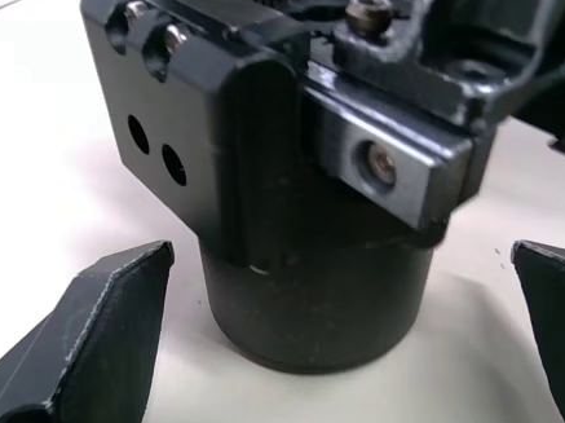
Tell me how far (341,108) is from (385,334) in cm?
5.2

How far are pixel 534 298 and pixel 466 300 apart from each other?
0.018 m

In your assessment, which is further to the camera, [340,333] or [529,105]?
[340,333]

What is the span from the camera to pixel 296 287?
78 millimetres

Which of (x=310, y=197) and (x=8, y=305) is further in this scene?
(x=8, y=305)

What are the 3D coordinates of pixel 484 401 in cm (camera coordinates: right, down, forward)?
(3.6, 3.4, 8.9)

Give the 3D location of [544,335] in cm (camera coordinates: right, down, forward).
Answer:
(4.5, 2.1, 8.4)

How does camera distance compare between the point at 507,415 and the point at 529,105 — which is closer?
the point at 529,105

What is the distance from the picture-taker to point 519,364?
0.308ft

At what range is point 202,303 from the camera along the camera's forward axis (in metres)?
0.108

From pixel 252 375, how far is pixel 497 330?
0.050 meters

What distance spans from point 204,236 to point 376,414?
0.048 m

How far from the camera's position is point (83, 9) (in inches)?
2.77

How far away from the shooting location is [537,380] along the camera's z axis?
0.091m

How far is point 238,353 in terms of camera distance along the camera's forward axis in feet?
0.322

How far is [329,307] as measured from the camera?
0.081 meters

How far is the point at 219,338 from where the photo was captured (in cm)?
10.1

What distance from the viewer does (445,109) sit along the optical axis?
51 mm

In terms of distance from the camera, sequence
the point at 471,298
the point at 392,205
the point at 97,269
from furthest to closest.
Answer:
the point at 471,298, the point at 97,269, the point at 392,205

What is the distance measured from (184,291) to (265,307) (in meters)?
0.032

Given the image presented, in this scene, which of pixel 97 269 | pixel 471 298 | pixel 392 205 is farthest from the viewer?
pixel 471 298

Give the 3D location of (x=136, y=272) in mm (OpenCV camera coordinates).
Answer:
(-23, 10, 81)
